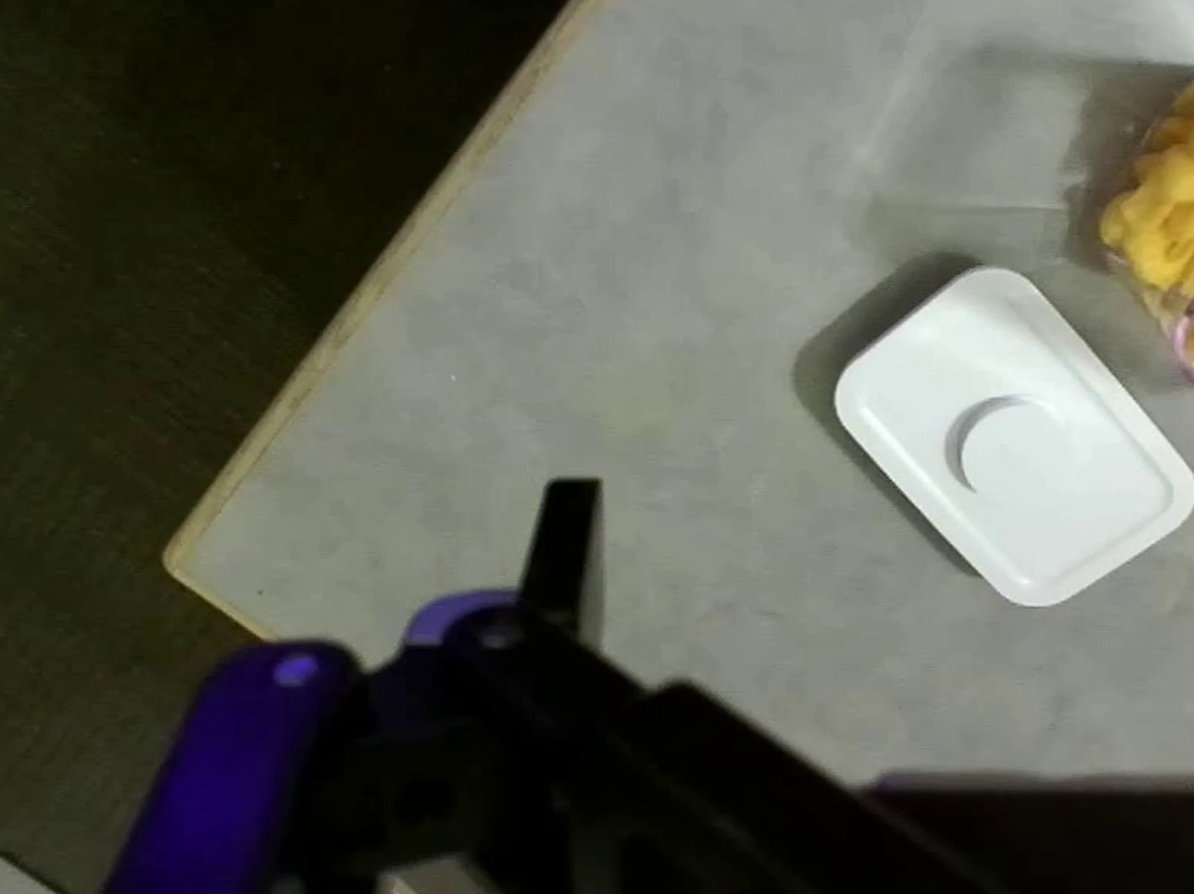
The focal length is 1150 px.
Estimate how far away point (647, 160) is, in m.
0.522
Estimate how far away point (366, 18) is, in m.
1.264
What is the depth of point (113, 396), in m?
1.474
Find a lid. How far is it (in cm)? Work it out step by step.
Position in the image: (1070, 529)
Endpoints: (925, 520), (1105, 366)
Span in the image = √((1105 - 925)² + (520 - 366)²) = 237 px
Actual span ≈ 10.7 cm
Depth = focal length · actual span / span in the image = 1150 · 10.7 / 237 = 51.9 cm
